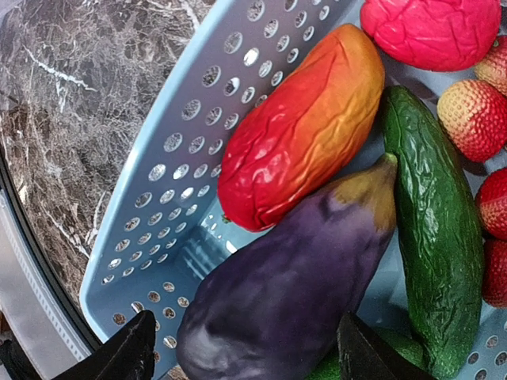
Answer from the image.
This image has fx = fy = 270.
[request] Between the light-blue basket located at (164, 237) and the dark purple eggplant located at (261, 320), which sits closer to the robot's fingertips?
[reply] dark purple eggplant
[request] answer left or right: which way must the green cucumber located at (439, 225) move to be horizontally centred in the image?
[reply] left
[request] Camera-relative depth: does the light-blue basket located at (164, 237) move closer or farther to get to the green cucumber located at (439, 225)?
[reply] closer
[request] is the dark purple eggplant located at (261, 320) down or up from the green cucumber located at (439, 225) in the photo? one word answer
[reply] down
